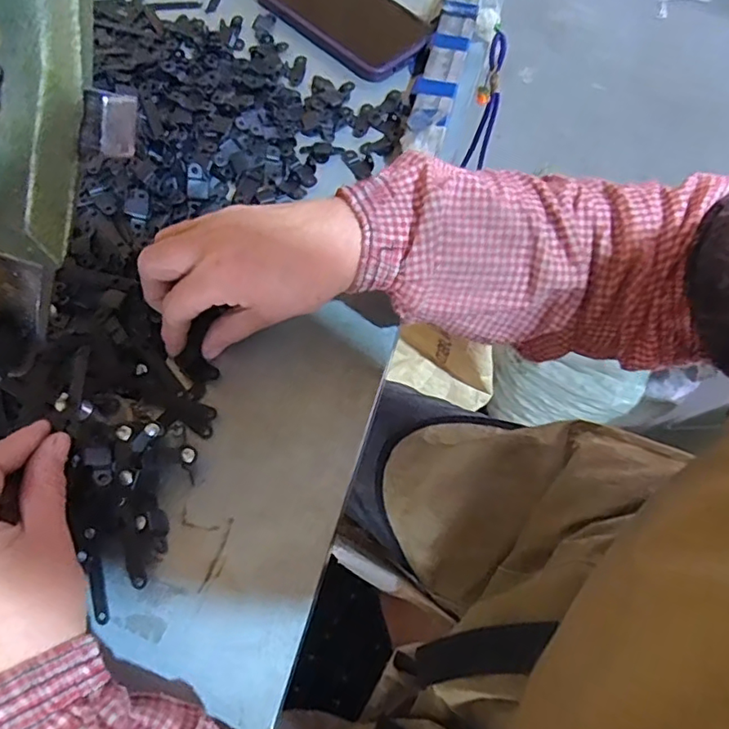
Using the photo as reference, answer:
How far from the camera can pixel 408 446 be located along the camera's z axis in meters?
0.53

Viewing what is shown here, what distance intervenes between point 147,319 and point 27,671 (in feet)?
0.68

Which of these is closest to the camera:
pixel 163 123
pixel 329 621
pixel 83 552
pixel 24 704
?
pixel 24 704

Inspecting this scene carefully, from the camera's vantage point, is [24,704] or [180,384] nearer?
[24,704]

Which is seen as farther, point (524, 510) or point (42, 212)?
point (524, 510)

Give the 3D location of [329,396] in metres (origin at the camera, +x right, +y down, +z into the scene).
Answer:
(-0.023, 0.021, 0.359)

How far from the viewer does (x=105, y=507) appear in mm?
306

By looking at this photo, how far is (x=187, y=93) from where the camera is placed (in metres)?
0.44

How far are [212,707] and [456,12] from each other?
0.54 m

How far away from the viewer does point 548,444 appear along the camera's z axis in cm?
50.5

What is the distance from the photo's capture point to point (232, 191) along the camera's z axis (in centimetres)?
42.2

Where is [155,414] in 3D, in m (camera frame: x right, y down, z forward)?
(-0.131, 0.031, 0.348)

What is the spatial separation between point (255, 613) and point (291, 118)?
0.36 metres

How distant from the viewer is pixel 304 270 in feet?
1.02

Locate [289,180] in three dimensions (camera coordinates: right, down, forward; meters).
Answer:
(-0.057, -0.140, 0.425)

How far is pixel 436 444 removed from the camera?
519mm

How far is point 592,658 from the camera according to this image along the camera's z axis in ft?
0.82

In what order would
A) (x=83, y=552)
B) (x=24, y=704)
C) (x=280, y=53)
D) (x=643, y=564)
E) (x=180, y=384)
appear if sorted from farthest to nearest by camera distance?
(x=280, y=53) → (x=180, y=384) → (x=83, y=552) → (x=643, y=564) → (x=24, y=704)

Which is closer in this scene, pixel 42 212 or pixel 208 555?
pixel 42 212

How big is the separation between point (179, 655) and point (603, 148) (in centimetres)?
183.0

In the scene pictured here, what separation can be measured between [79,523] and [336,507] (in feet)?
0.46

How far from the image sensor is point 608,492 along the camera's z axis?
18.11 inches

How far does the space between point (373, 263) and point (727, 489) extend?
0.644ft
